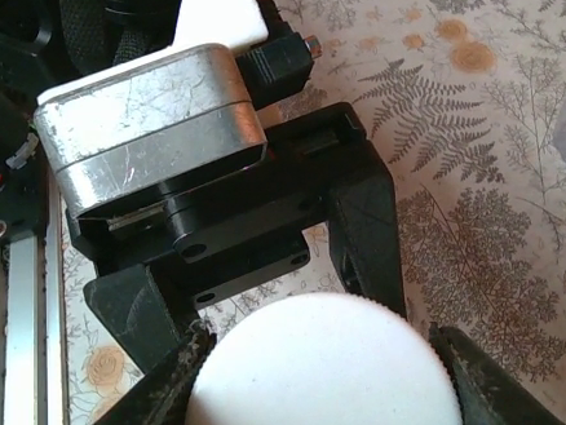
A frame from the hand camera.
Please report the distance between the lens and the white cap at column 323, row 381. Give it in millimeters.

roughly 73mm

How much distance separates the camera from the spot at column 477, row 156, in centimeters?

roughly 39.4cm

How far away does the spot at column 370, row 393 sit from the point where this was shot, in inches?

roughly 2.8in

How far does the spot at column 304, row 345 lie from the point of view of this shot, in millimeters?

roughly 76mm

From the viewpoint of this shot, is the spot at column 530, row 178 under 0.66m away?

yep

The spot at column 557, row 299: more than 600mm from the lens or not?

nope

